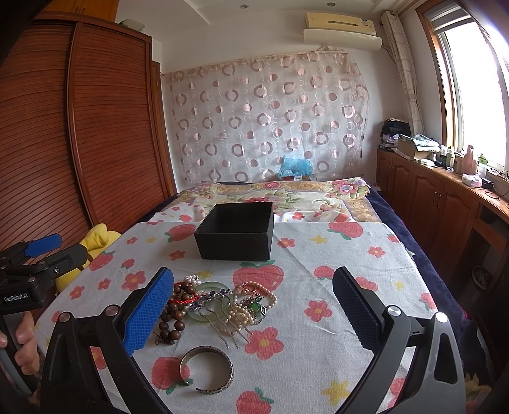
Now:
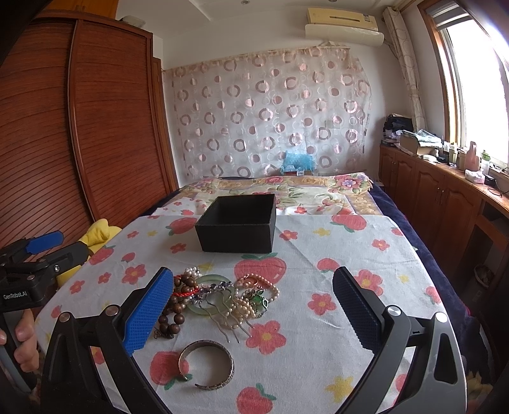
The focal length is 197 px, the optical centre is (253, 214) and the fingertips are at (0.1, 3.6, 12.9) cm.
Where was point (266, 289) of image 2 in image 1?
[264, 296]
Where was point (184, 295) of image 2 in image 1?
[184, 302]
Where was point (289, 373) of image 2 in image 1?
[287, 377]
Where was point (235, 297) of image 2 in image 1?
[234, 304]
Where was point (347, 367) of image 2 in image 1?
[342, 372]
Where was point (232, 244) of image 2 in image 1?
[231, 252]
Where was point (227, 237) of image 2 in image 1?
[226, 245]
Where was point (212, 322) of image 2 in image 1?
[212, 329]
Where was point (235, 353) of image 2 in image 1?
[234, 358]
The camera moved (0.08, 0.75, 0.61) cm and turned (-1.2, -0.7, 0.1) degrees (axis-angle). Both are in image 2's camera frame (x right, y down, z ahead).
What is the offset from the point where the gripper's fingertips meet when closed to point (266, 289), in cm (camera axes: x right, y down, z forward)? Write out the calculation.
Match in image 1: (264, 296)
Lens distortion: small
Corrected for the turn = (264, 296) rotated by (1.2, 0.7, -0.1) degrees = (266, 291)
Parallax in y = 291 - 289 = 2 px, too small to triangulate
Depth ≈ 25.5 cm
Right of the camera ≈ 1.7 cm
Down from the camera ≈ 10.2 cm
From the fingertips = (right, down, depth) - fingertips = (1.7, 10.2, 25.5) - (0.1, 3.6, 12.9) = (1.6, 6.6, 12.6) cm
Would closing now pinch that exact spot? no
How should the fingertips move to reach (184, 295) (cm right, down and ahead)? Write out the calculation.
Match in image 1: (184, 302)
Lens distortion: too large to triangulate
Depth ≈ 22.6 cm
Right of the camera ≈ -8.9 cm
Down from the camera ≈ 10.3 cm
From the fingertips = (right, down, depth) - fingertips = (-8.9, 10.3, 22.6) - (0.1, 3.6, 12.9) = (-9.0, 6.7, 9.7) cm
Would closing now pinch that exact spot? no
